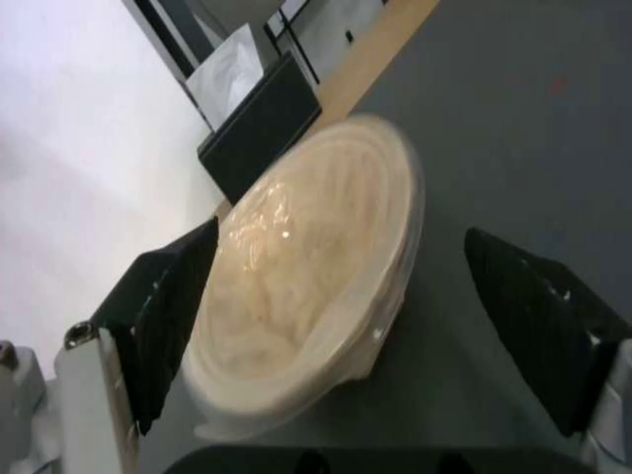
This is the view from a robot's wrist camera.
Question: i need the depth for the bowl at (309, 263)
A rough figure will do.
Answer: Approximately 23 cm.

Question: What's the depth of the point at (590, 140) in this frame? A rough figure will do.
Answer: Depth: 17 cm.

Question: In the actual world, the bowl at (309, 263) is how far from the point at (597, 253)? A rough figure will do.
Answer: Close to 16 cm.

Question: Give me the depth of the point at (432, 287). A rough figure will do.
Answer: Approximately 19 cm.

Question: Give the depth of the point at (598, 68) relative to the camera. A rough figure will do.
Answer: Roughly 20 cm.

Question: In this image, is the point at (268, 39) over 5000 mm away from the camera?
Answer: nope

